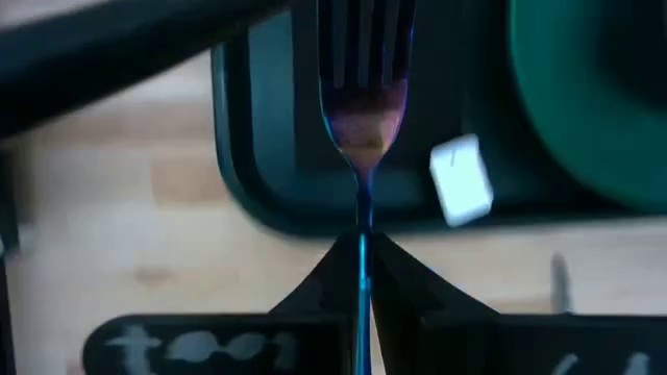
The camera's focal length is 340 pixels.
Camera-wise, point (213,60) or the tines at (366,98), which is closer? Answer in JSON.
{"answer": "tines at (366,98)"}
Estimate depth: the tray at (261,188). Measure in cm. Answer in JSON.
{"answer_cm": 23.4}
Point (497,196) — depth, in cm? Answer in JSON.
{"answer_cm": 26.1}
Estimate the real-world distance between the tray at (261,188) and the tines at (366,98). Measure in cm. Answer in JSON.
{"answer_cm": 15.4}
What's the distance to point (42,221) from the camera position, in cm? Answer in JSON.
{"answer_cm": 22.3}
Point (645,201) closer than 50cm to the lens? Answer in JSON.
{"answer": true}
